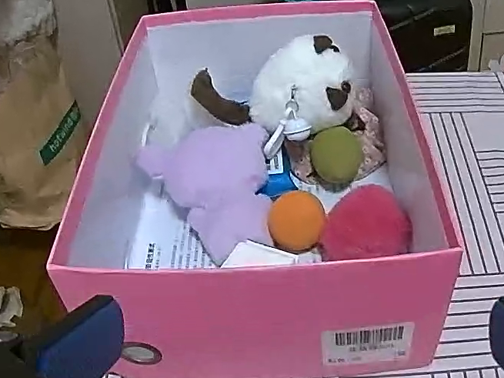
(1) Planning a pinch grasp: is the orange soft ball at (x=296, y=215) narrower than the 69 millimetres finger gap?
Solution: yes
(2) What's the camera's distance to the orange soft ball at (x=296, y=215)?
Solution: It's 396 millimetres away.
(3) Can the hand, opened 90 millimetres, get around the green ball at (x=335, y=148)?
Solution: yes
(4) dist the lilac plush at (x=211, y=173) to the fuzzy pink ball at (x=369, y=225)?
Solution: Estimated: 117 millimetres.
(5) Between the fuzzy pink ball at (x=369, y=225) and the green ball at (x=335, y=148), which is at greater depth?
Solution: It's the green ball.
